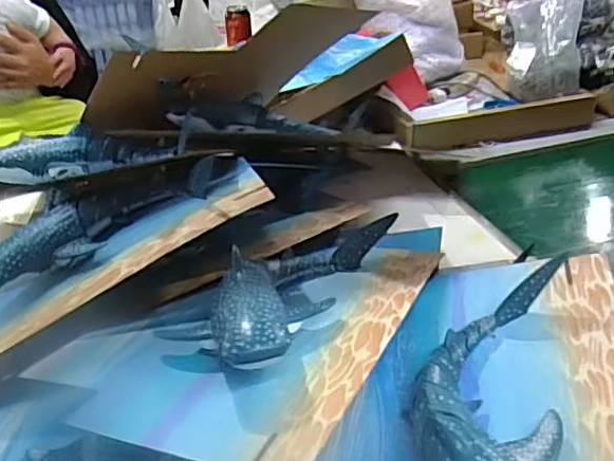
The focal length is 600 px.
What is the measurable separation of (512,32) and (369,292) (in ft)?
3.167

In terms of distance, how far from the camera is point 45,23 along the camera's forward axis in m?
1.153

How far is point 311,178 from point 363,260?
18.1 centimetres

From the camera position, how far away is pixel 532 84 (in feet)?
3.644

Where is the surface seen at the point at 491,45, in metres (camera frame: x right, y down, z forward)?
(0.432, -0.430, 1.404)

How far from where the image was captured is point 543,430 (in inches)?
16.91

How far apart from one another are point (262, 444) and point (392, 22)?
3.350 feet

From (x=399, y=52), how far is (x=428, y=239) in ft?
1.360

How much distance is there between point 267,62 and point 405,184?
28.0 centimetres

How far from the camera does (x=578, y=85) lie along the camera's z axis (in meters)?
1.117

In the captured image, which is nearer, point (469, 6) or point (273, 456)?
point (273, 456)

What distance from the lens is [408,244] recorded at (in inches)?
26.78

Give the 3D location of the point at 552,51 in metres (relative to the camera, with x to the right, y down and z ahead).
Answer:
(0.444, -0.325, 1.090)

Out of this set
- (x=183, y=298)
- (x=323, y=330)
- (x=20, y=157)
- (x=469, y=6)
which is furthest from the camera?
(x=469, y=6)

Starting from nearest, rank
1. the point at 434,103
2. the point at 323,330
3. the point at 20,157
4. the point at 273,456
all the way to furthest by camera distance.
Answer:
the point at 273,456
the point at 323,330
the point at 20,157
the point at 434,103

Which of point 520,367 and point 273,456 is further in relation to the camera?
point 520,367

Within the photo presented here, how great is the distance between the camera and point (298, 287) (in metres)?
0.587

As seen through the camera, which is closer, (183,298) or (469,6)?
(183,298)

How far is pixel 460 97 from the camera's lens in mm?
1141

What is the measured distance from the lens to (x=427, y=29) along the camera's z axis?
118.7 centimetres

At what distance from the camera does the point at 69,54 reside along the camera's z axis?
1.195m

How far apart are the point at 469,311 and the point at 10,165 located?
0.536 meters

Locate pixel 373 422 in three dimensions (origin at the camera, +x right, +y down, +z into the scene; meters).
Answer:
(0.054, 0.155, 0.486)
